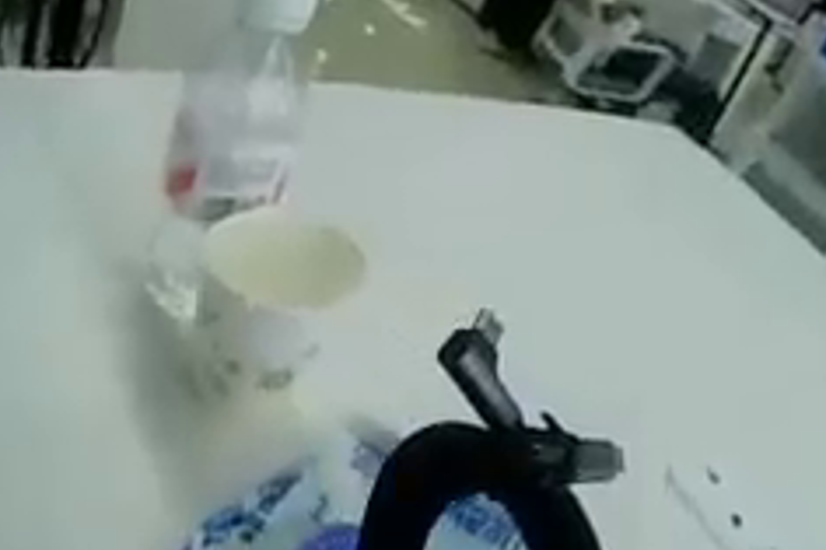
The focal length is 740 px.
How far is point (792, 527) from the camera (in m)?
0.412
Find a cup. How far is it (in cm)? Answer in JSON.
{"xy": [278, 267], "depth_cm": 31.1}
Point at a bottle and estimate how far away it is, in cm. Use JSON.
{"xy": [239, 120], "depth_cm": 32.3}
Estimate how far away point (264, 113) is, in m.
0.326
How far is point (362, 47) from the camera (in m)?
3.092
